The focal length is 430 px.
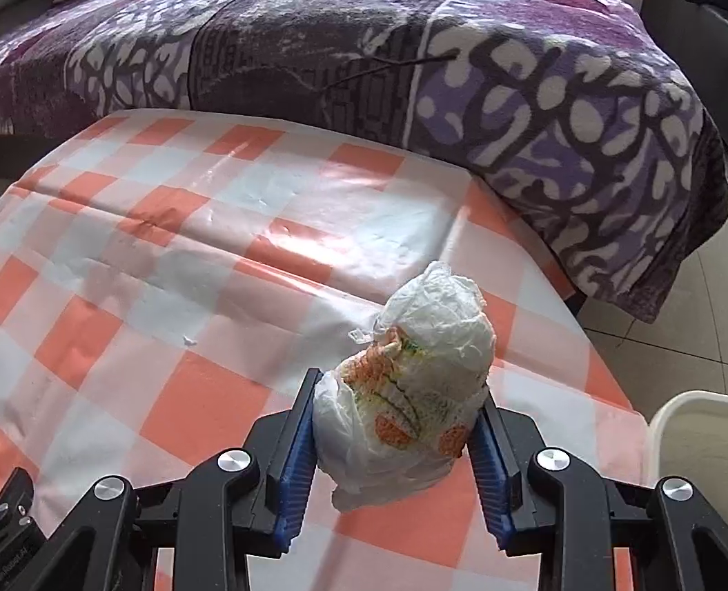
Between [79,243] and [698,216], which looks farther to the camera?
[698,216]

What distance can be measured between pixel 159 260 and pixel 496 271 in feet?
0.73

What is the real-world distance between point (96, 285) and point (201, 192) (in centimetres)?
10.5

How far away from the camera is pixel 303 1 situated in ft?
1.26

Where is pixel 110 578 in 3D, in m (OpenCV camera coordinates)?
(-0.041, 0.045, 0.047)

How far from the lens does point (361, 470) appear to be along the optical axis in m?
0.10

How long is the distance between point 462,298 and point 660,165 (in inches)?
12.06

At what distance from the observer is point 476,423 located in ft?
0.33

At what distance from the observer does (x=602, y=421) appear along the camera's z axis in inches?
7.81

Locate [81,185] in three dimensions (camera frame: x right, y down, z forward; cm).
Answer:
(-26.0, -9.5, 31.6)

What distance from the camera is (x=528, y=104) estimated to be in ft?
1.02

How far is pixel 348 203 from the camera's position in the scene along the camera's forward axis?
294 millimetres

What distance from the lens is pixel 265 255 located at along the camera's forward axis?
257 millimetres

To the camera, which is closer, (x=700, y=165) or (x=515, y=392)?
(x=515, y=392)

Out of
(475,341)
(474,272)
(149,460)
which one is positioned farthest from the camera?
(474,272)

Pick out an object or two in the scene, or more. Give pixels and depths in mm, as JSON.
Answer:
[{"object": "crumpled wrapper wad", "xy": [414, 413], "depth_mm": 97}]

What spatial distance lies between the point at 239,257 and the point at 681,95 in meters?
0.40

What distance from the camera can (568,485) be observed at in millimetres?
66
